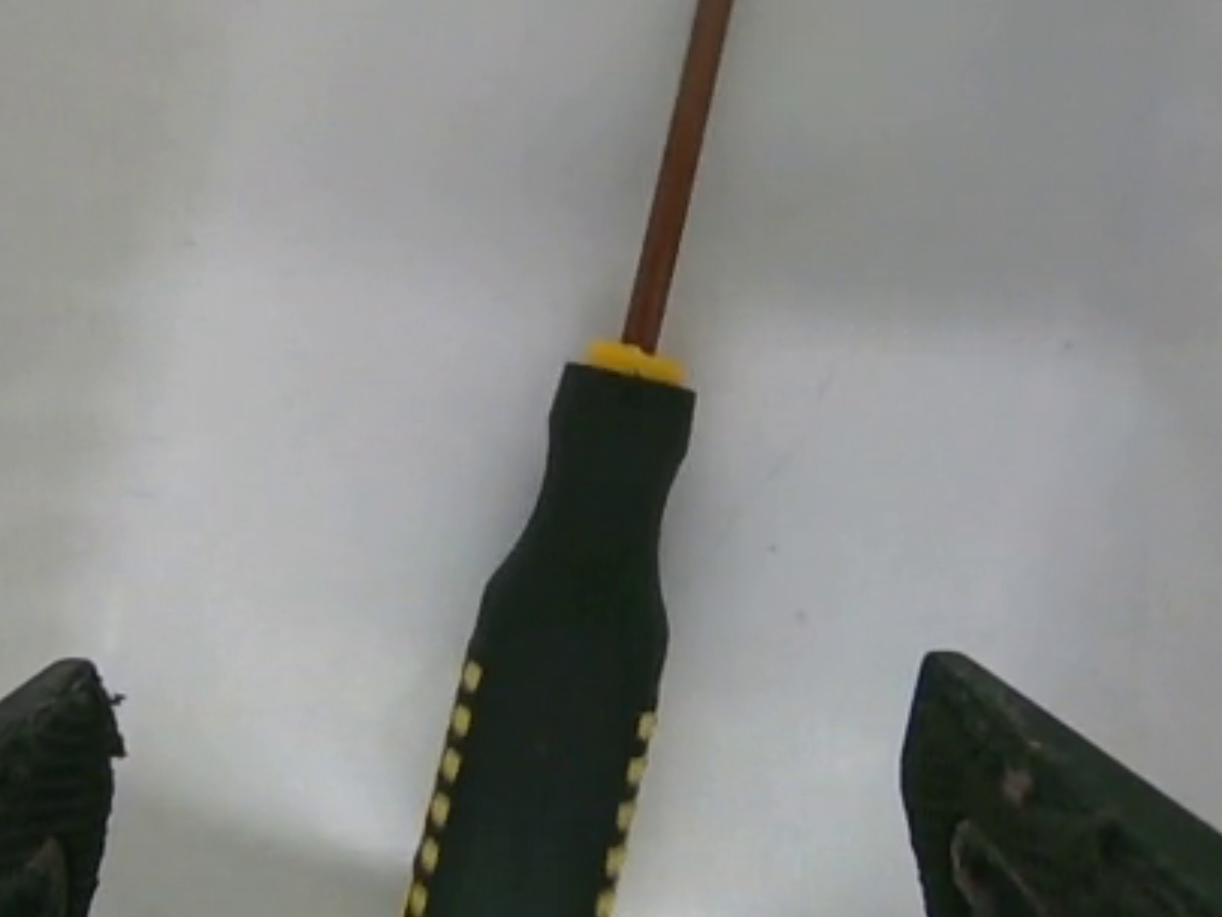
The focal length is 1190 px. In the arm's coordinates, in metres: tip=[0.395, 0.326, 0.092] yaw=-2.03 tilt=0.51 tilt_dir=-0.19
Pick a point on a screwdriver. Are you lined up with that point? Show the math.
Screwdriver: at (544, 758)
Going straight down, the gripper lands at: (568, 591)
Error right in the picture ~ -0.002 m
Error up in the picture ~ -0.018 m
Picture right, in the arm's axes = (cos(yaw), sin(yaw)) = (cos(-2.03), sin(-2.03)) = (-0.443, -0.896)
Picture up, in the arm's axes = (-sin(yaw), cos(yaw)) = (0.896, -0.443)
Move = error right * picture right + error up * picture up = -0.002 * (-0.443, -0.896) + (-0.018) * (0.896, -0.443) = (-0.015, 0.010) m
Goal = tip + move = (0.395, 0.326) + (-0.015, 0.010) = (0.380, 0.336) m
Length of the move = sqrt((-0.015)**2 + 0.010**2) = 0.018 m
Lined up (within 0.02 m)? 0.018 < 0.02, so yes
